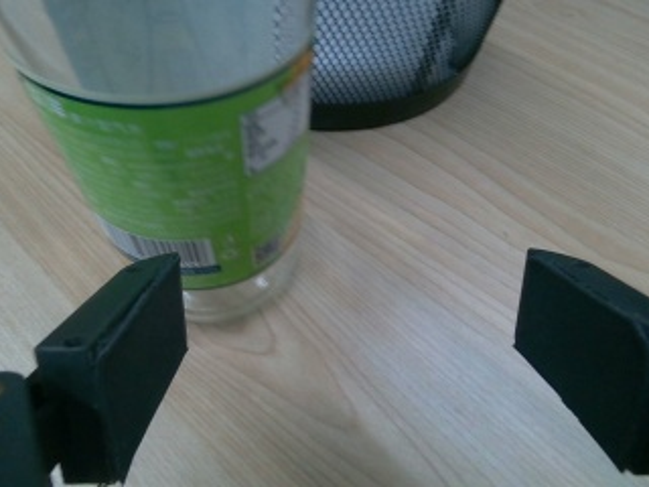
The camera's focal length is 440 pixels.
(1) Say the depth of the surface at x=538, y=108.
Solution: The surface at x=538, y=108 sits about 23.9cm away.
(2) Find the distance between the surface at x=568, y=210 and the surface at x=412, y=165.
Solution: Roughly 7.3cm.
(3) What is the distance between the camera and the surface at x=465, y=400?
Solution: It's 14.9cm away.
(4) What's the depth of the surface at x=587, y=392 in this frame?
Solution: About 7.5cm.
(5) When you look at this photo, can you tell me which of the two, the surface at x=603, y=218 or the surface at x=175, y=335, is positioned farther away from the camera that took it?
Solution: Probably the surface at x=603, y=218.
